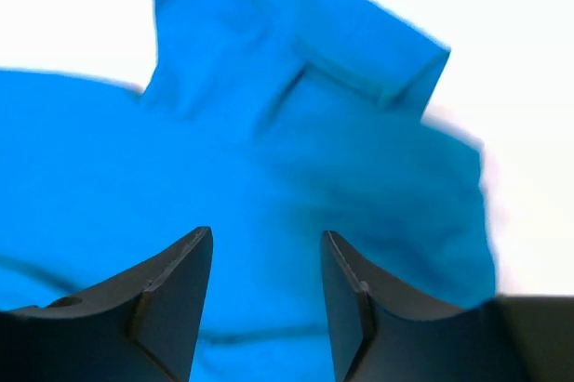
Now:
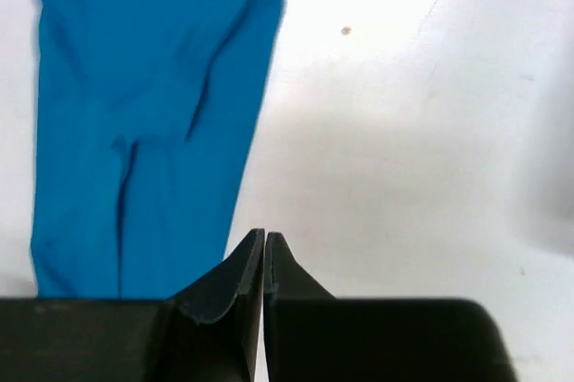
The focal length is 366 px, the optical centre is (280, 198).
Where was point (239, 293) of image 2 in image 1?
on the gripper
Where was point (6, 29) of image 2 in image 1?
out of view
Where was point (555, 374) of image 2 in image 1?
out of view
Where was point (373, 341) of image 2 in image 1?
on the gripper
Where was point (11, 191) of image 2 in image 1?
out of view
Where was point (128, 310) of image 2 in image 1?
on the gripper
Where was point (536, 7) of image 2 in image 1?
out of view
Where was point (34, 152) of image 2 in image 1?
out of view
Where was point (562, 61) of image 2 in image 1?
out of view
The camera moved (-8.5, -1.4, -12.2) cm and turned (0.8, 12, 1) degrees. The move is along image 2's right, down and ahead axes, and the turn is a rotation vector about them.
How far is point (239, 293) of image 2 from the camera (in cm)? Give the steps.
Match in image 1: it moves with the camera, so can't triangulate
Estimated depth ≈ 8.5 cm
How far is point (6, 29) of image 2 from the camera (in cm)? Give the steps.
Match in image 1: out of view, so can't triangulate
Estimated depth ≈ 32.2 cm
